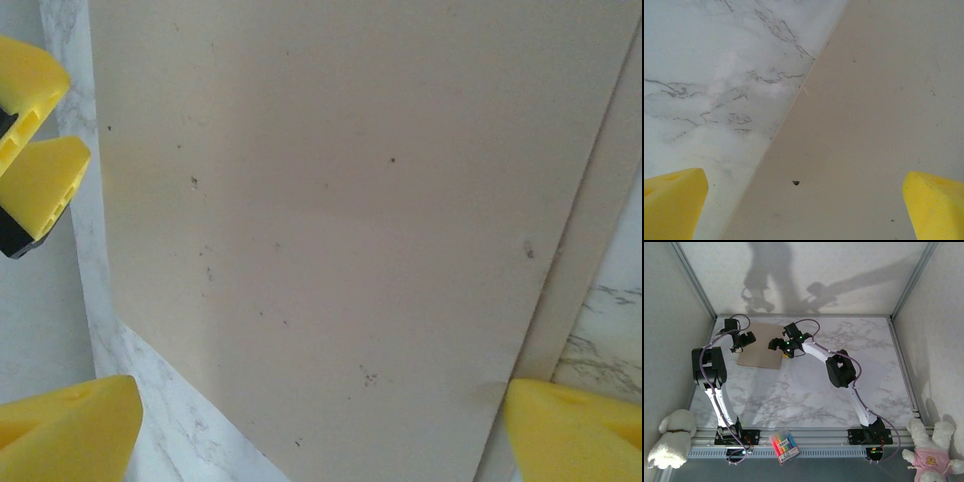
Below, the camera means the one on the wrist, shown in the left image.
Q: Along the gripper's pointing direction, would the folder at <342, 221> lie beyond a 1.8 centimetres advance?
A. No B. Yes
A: B
